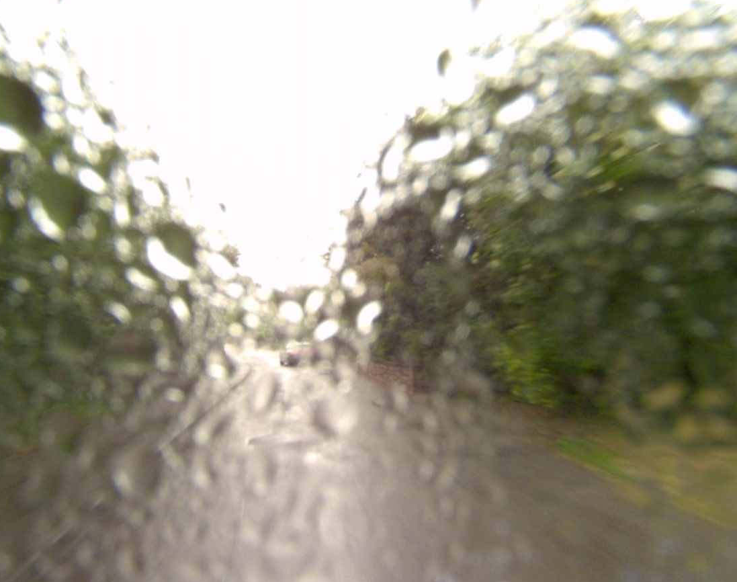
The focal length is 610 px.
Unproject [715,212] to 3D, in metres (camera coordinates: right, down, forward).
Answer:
(3.72, -0.82, 7.52)

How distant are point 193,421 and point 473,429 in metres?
5.35

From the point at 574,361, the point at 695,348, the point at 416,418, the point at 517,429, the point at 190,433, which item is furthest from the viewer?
the point at 416,418

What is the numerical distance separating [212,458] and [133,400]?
18.2 ft

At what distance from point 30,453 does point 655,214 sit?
7889mm

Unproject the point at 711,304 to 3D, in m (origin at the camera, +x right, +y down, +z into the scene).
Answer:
(3.73, 0.19, 7.51)

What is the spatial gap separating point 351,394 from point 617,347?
414 inches

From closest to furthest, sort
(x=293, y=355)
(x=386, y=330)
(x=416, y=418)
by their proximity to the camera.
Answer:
(x=416, y=418)
(x=386, y=330)
(x=293, y=355)

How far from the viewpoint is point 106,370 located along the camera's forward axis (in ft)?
39.1

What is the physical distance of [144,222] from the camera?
18.4 metres

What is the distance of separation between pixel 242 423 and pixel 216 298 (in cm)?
875

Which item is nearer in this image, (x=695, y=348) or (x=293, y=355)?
(x=695, y=348)

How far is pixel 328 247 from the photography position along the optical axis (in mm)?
40387

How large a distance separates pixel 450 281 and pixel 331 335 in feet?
90.0

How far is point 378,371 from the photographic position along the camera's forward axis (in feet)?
72.2

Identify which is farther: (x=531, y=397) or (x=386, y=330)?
(x=386, y=330)

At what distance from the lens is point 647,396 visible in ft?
27.0

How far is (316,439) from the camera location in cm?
1018

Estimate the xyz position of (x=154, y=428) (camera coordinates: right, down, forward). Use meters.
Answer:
(-4.02, 2.55, 10.73)

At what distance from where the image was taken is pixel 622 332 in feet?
27.4

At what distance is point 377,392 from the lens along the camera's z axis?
60.9ft

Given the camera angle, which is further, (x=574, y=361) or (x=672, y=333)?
(x=574, y=361)

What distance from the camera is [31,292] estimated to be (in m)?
7.26
